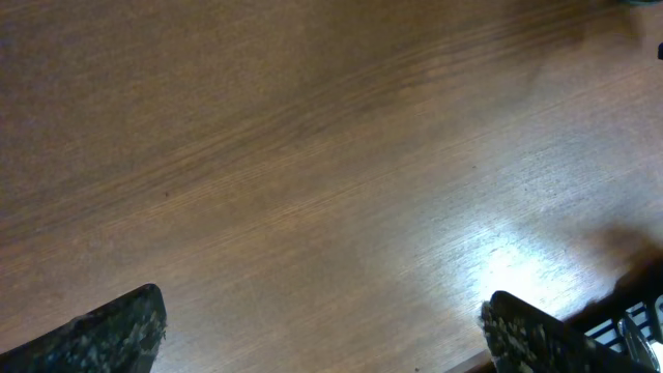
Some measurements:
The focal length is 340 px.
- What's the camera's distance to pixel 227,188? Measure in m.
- 0.311 meters
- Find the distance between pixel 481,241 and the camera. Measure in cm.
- 36.8 centimeters
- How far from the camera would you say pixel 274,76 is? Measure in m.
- 0.311 meters
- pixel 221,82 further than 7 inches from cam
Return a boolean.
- true
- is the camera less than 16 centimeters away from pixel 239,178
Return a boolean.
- false
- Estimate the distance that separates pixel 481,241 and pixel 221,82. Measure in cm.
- 31.2 centimeters
